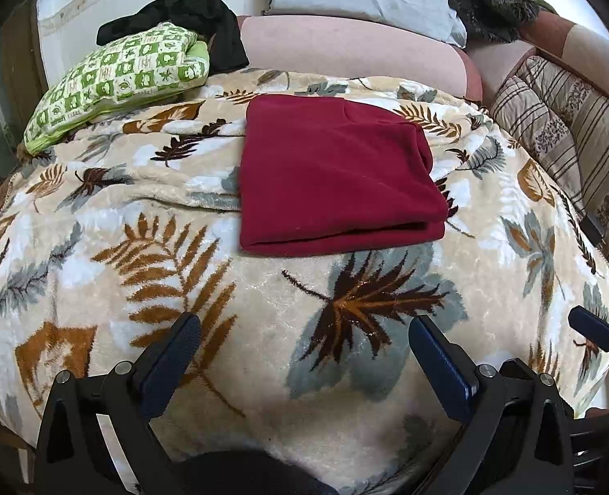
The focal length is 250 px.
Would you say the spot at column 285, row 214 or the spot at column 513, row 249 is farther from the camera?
spot at column 513, row 249
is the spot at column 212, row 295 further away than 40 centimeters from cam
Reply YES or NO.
NO.
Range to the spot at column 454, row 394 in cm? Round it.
6
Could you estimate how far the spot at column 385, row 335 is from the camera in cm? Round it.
17
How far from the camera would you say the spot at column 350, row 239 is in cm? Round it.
20
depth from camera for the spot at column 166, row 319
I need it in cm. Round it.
16
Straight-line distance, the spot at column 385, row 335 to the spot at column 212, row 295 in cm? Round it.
13
